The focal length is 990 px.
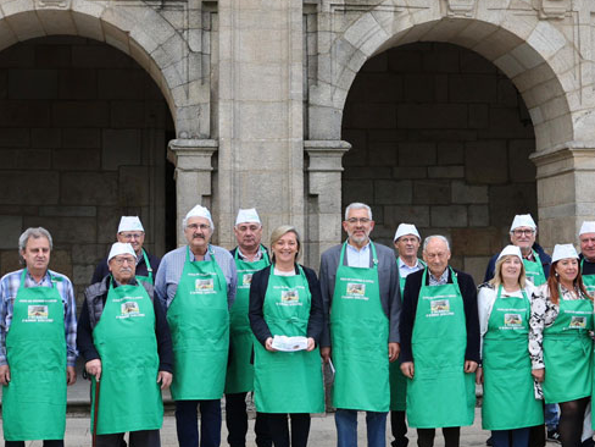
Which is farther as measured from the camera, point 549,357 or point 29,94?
point 29,94

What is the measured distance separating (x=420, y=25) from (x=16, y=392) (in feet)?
19.5

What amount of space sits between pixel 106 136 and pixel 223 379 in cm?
728

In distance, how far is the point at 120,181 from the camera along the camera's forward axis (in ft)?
44.9

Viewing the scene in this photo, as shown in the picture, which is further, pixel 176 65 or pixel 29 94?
pixel 29 94

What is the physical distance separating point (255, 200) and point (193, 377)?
327cm

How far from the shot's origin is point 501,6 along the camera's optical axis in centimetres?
1049

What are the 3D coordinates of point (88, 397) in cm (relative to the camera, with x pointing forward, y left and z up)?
(1004, 209, -174)

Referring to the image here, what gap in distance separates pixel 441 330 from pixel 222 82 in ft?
13.8

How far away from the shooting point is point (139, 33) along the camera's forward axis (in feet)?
33.6

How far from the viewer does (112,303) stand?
6723 millimetres

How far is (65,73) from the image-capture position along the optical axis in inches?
539

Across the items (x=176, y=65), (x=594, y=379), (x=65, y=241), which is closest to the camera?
(x=594, y=379)

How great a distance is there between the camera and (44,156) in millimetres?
13638

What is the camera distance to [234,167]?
394 inches

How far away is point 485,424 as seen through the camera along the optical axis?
687cm

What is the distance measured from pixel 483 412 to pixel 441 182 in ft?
24.3

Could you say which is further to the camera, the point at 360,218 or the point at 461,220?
the point at 461,220

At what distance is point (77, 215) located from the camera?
13621 mm

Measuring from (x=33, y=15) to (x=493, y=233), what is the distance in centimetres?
699

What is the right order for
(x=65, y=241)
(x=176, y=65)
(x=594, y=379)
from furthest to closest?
(x=65, y=241) → (x=176, y=65) → (x=594, y=379)

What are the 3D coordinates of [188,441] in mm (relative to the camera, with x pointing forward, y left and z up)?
(7109, 775, -1556)

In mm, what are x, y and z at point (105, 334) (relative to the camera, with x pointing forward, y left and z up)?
(6712, 1280, -740)
